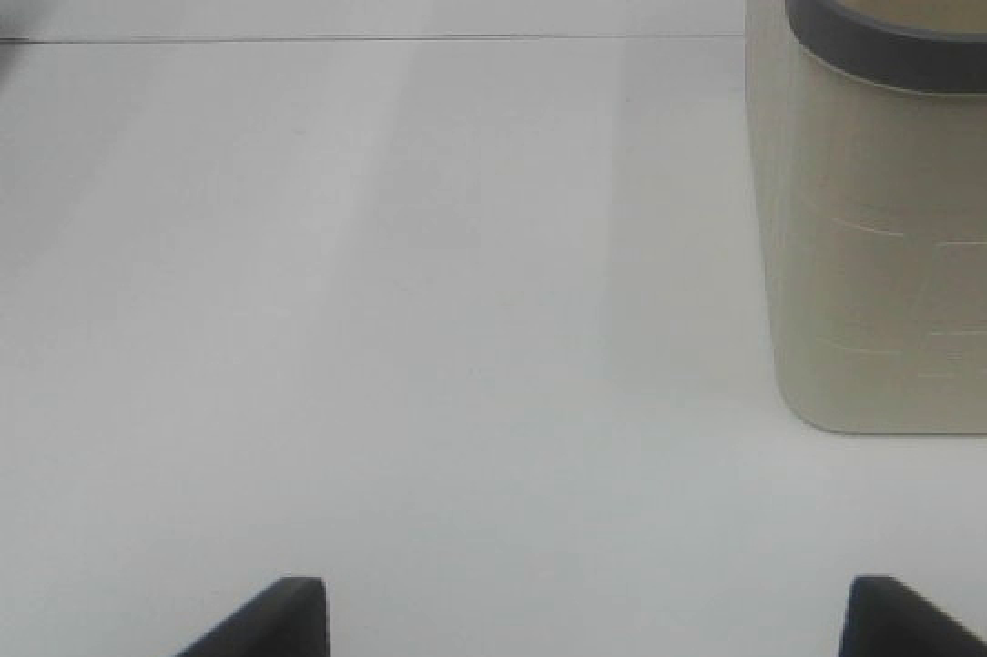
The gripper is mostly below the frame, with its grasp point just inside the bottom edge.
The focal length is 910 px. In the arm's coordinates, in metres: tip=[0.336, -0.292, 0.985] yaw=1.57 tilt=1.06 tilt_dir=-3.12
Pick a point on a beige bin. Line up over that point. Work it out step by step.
Beige bin: pixel (947, 273)
Going straight down, the gripper lands: below the picture
Error right in the picture ≈ 0.142 m
Error up in the picture ≈ 0.211 m
Picture right, in the arm's axes = (cos(yaw), sin(yaw)) = (cos(1.57), sin(1.57)) = (0.001, 1.000)
Picture up, in the arm's axes = (-sin(yaw), cos(yaw)) = (-1.000, 0.001)
Move = error right · picture right + error up · picture up = 0.142 · (0.001, 1.000) + 0.211 · (-1.000, 0.001) = (-0.211, 0.142) m
Goal = tip + move = (0.336, -0.292) + (-0.211, 0.142) = (0.125, -0.150) m
Distance to move = √((-0.211)² + 0.142²) = 0.254 m
Lined up before the move (within 0.02 m)? 0.254 ≥ 0.02, so no
